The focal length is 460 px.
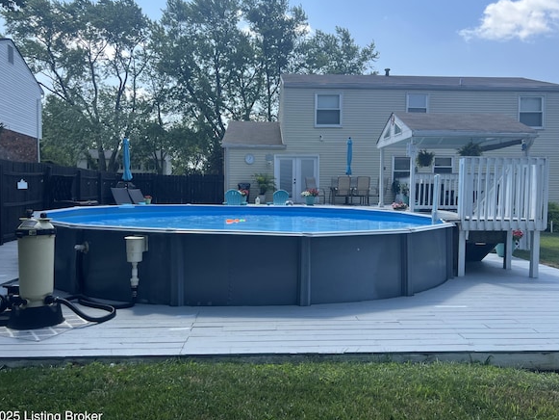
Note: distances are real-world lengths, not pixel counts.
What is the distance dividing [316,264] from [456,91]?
13.7 meters

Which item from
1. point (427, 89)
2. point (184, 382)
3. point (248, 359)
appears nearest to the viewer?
point (184, 382)

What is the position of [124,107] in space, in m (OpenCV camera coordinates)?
(-9.08, -6.01, 27.40)

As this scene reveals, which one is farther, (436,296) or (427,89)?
(427,89)

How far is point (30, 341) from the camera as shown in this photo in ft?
11.0

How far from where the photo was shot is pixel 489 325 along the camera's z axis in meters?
3.87

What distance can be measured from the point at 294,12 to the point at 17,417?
29038 millimetres

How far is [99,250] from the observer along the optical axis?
4.75 meters

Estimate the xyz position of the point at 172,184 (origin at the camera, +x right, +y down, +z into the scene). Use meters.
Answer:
(-4.39, -1.05, 19.19)

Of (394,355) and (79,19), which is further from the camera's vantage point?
(79,19)

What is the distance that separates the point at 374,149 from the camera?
16325 mm

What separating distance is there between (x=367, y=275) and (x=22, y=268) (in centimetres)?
306

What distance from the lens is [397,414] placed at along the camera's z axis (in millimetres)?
2308

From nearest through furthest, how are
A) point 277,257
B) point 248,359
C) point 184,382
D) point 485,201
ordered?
point 184,382 → point 248,359 → point 277,257 → point 485,201

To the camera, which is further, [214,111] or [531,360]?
[214,111]

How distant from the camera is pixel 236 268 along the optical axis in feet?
14.5

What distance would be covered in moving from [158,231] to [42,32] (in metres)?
26.4

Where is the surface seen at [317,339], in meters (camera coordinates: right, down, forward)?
(0.29, 0.96, 3.47)

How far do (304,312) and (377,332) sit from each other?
80 centimetres

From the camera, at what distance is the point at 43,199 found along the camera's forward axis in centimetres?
1081

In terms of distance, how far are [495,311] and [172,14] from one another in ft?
86.0

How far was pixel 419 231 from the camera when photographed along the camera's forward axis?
504 centimetres

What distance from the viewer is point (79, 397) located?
2.45 m
